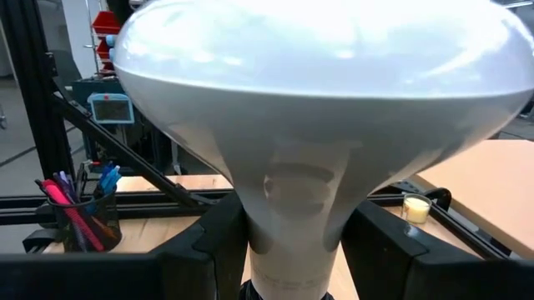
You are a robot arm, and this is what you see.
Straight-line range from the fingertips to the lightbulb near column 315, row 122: 0.064 metres.
